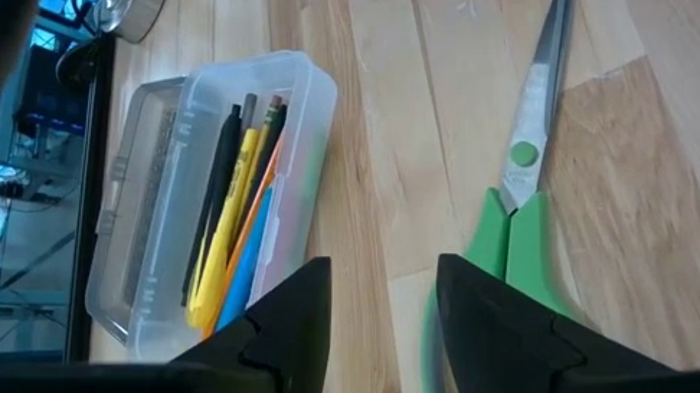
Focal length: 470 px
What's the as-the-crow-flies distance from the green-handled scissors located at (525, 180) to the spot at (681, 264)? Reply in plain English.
Between the green-handled scissors located at (525, 180) and the spot at (681, 264), the distance is 6.1 cm.
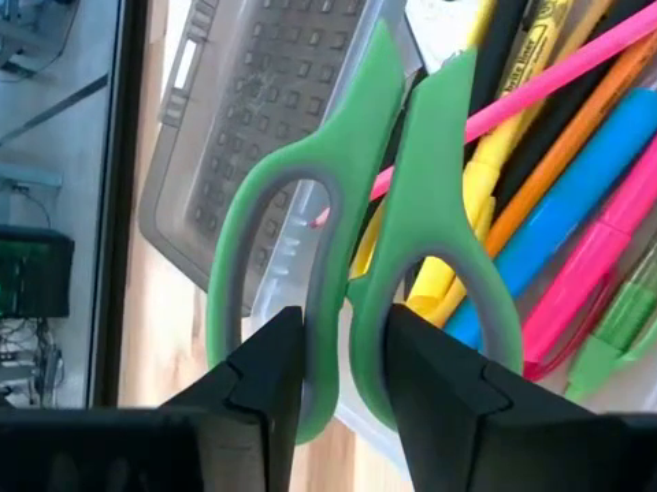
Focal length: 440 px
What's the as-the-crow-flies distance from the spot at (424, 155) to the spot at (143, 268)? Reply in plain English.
Between the spot at (424, 155) and the spot at (143, 268), the distance is 29.0 cm.
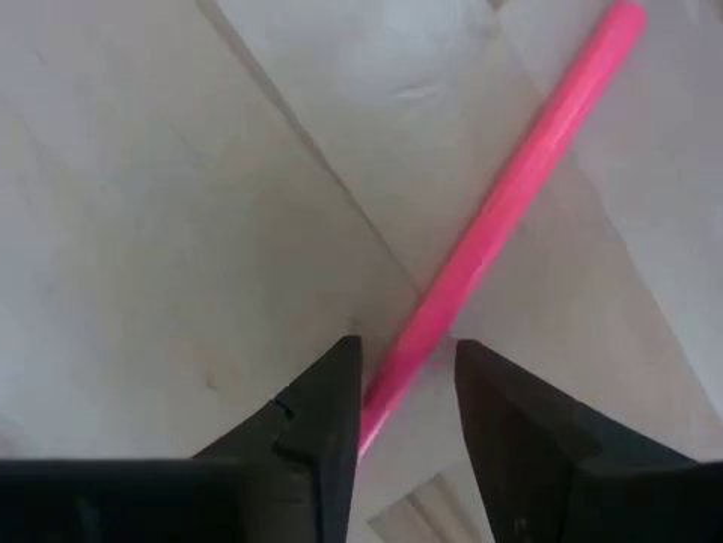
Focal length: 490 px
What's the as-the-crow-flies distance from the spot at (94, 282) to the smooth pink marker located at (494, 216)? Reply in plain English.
Between the spot at (94, 282) and the smooth pink marker located at (494, 216), the distance is 8.4 cm.
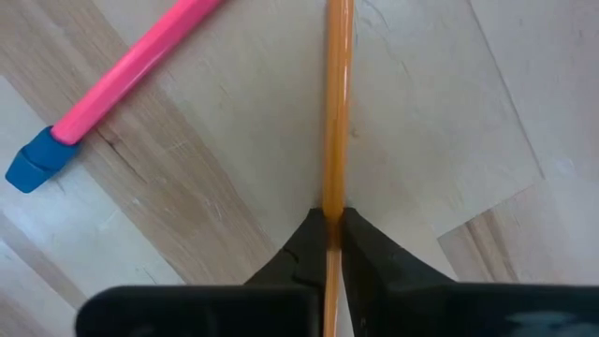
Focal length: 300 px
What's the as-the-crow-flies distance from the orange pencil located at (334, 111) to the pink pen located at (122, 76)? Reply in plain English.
Between the orange pencil located at (334, 111) and the pink pen located at (122, 76), the distance is 5.8 cm.
